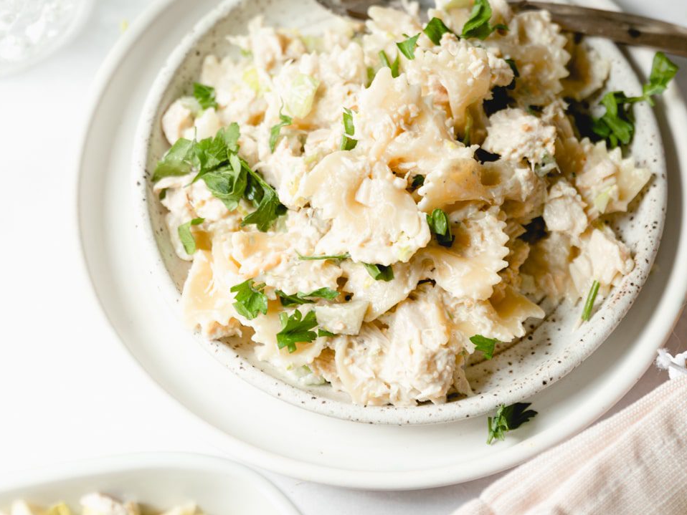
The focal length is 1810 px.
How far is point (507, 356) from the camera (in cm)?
73.2
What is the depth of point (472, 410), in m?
0.708
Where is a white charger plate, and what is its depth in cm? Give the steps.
Location: (293, 422)
Opposite edges: (82, 165), (650, 361)
Span in the image = sqrt((650 - 82)^2 + (361 - 165)^2) = 601 px
True span: about 24.9 cm
Depth = focal length * true span / span in the image = 1810 * 24.9 / 601 = 75.0 cm
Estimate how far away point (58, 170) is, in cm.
79.5
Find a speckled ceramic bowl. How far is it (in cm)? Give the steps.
Location: (513, 359)
Opposite edges: (153, 89), (625, 313)
Span in the image = sqrt((625 - 153)^2 + (313 - 89)^2) = 522 px
True span: about 21.5 cm
Depth = focal length * true span / span in the image = 1810 * 21.5 / 522 = 74.5 cm
